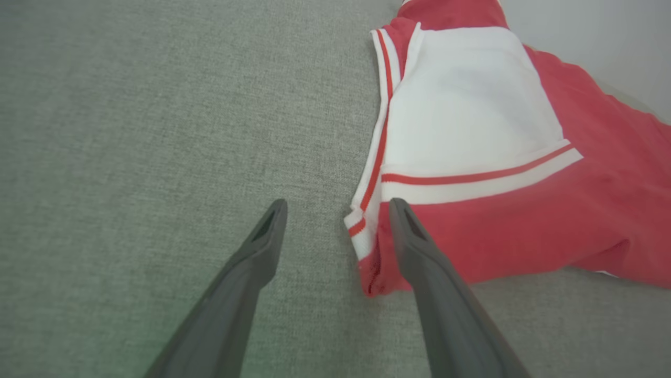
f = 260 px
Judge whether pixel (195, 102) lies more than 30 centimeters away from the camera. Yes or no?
no
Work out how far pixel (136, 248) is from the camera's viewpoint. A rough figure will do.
Its depth is about 10 centimeters.
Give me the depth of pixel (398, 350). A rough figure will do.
11 centimeters, roughly.
